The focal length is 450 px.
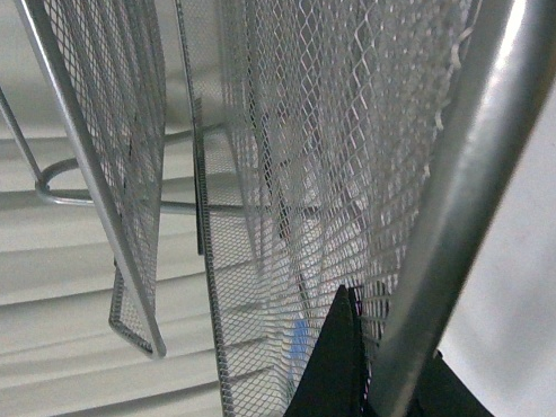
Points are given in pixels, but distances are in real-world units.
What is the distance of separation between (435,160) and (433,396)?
1.37 inches

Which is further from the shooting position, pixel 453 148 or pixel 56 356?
pixel 56 356

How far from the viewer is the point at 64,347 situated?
0.678 meters

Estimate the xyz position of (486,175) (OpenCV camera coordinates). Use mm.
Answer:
(29, -5, 60)

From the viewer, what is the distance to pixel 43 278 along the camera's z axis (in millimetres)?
581

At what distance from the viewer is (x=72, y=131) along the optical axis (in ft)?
0.444

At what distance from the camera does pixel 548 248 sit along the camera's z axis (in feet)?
0.475

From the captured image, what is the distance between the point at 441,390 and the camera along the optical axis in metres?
0.066

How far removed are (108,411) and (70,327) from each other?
25.9cm

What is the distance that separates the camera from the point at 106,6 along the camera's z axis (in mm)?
187

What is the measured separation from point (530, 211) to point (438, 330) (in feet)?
0.342

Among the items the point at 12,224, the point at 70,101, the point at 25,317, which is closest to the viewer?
the point at 70,101

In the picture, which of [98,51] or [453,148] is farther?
[98,51]

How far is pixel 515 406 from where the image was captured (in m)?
0.175

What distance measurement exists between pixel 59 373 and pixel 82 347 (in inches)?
2.84

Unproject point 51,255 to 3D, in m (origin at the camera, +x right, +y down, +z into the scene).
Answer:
(-0.275, 0.057, 0.563)

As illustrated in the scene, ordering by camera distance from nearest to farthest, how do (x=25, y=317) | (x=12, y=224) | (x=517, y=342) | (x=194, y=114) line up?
(x=517, y=342), (x=194, y=114), (x=12, y=224), (x=25, y=317)

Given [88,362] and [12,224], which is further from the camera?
[88,362]

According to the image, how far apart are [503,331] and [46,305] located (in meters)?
0.593

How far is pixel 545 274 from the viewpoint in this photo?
14.8 centimetres

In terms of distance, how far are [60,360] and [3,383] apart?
89mm

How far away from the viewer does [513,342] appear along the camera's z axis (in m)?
0.170

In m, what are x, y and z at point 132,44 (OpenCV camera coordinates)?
(-0.076, -0.086, 0.236)
